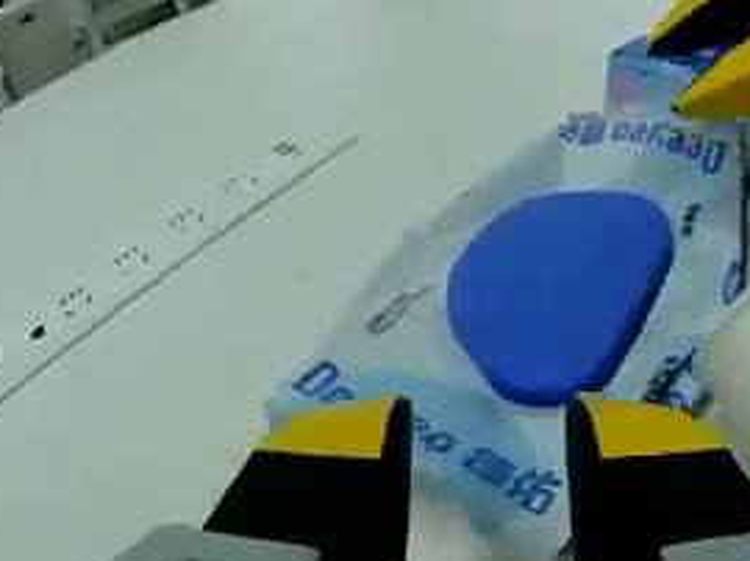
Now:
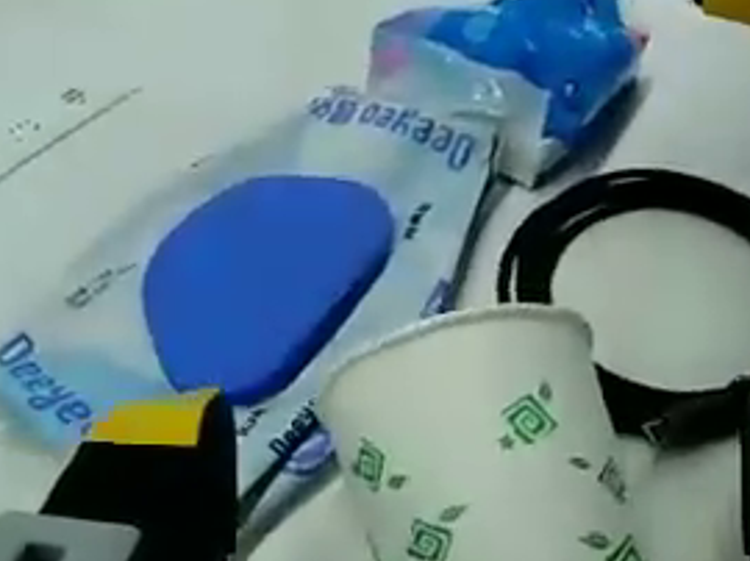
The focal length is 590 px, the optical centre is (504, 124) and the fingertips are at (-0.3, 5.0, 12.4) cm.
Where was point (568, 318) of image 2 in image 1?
out of view
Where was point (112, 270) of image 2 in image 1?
[407, 295]
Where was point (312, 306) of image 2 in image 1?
[619, 304]
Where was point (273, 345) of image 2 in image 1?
[598, 340]
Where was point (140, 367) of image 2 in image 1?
[461, 379]
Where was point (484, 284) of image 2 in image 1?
out of view
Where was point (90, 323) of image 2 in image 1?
[395, 345]
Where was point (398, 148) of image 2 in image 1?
[657, 159]
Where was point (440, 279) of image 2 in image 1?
[731, 262]
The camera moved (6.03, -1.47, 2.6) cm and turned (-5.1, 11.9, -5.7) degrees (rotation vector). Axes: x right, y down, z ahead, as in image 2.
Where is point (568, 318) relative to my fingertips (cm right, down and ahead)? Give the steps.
Match in image 1: out of view, so can't triangulate
Depth by eye ≈ 13.2 cm
Right of the camera ≈ 1.5 cm
Down from the camera ≈ 4.5 cm
Offset = (right, down, depth) - fingertips = (1.5, 4.5, 13.2) - (-0.3, 5.0, 12.4) = (1.8, -0.5, 0.8) cm
Between the fingers? maybe
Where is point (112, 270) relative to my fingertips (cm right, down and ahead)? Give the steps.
Match in image 1: (407, 295)
Lens distortion: too large to triangulate
Depth by eye ≈ 18.2 cm
Right of the camera ≈ -14.8 cm
Down from the camera ≈ 5.5 cm
Offset = (right, down, depth) - fingertips = (-14.8, 5.5, 18.2) - (-0.3, 5.0, 12.4) = (-14.5, 0.5, 5.8) cm
Between the fingers? no
